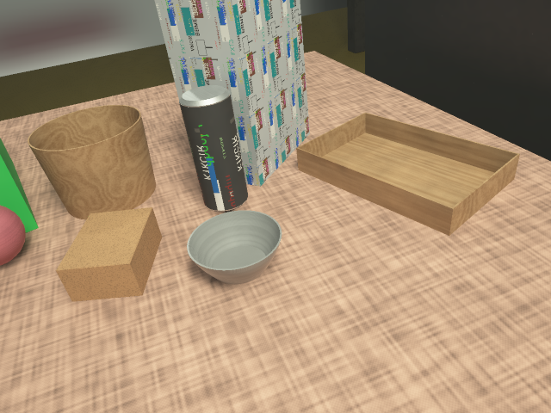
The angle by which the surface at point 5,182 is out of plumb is 0 deg.
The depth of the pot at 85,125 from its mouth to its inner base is 9.3 cm.
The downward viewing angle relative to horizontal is 34 deg.
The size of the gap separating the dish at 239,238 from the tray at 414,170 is 11.9 cm.
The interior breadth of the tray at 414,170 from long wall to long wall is 13.2 cm.
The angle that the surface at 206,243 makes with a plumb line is 28 deg.
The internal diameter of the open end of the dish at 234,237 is 8.5 cm.
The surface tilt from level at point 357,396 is 0 deg.
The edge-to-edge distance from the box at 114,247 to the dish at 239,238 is 4.5 cm.
